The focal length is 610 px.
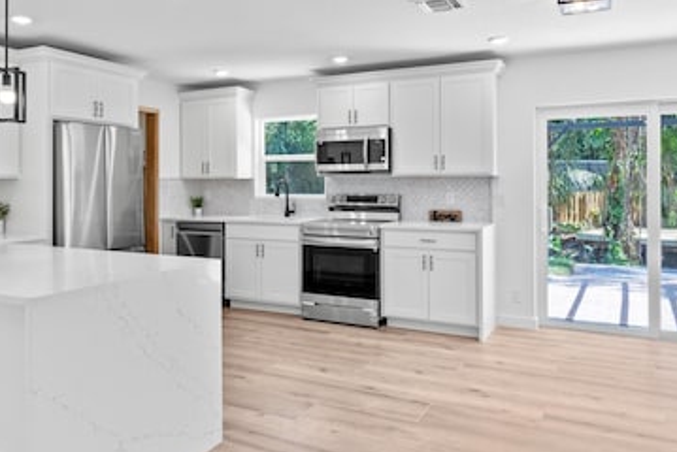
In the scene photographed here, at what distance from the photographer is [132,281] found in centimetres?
247

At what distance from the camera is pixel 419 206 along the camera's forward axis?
19.5 ft

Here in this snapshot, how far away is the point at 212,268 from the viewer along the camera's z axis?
9.86 feet

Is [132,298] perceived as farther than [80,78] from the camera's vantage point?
No

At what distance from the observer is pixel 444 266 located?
5.20 m

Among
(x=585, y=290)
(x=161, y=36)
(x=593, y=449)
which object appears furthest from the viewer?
(x=585, y=290)

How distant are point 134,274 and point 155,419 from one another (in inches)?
25.0

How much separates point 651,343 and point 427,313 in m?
1.73

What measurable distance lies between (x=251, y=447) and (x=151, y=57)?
353cm

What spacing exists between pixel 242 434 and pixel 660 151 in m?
4.04

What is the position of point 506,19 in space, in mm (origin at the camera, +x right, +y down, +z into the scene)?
(1133, -1409, 4157)

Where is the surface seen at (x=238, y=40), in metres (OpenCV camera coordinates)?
(-0.78, -1.45, 4.63)

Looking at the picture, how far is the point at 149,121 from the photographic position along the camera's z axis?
6.36m

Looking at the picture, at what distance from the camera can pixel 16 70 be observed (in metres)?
2.86

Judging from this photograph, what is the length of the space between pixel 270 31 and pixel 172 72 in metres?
1.91

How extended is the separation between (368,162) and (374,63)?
0.93m

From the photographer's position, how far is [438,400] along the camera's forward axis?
12.2 feet

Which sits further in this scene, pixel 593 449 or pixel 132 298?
pixel 593 449

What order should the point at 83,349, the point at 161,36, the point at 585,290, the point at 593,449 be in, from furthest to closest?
the point at 585,290
the point at 161,36
the point at 593,449
the point at 83,349

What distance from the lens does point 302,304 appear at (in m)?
5.75

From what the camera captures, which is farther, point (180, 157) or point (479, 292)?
point (180, 157)

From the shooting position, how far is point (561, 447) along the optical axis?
312cm

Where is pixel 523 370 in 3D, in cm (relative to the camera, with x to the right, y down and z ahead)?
(123, 96, 434)
